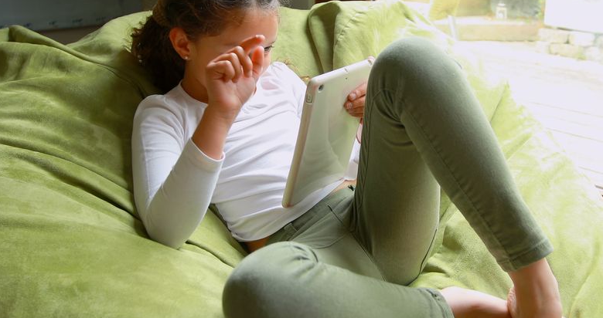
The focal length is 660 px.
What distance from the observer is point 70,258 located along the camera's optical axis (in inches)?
38.3

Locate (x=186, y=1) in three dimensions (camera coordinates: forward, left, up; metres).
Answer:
(1.20, 0.21, 0.28)

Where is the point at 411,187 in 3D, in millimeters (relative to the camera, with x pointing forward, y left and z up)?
(1045, -175, -46)

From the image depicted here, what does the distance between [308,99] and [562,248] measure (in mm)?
550

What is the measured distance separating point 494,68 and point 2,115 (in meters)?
1.33

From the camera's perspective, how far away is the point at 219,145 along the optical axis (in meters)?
1.04

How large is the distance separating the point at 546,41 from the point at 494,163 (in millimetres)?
959

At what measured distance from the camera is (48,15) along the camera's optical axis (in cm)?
241

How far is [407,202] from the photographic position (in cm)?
106

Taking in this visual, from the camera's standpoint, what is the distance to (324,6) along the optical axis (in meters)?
1.63

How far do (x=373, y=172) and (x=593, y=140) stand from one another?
950 millimetres

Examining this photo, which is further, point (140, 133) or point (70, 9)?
point (70, 9)

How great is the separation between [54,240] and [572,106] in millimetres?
1377

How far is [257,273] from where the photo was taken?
873 mm

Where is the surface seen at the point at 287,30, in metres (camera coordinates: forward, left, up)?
(1.62, 0.03, 0.32)

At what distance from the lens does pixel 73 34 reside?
8.24 feet

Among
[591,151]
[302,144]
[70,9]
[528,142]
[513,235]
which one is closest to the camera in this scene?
[513,235]

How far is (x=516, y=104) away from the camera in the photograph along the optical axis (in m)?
1.48

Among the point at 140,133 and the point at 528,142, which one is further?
the point at 528,142

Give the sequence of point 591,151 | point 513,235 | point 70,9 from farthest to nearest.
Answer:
point 70,9, point 591,151, point 513,235

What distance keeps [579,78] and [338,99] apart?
35.9 inches

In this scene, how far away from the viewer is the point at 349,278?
37.2 inches
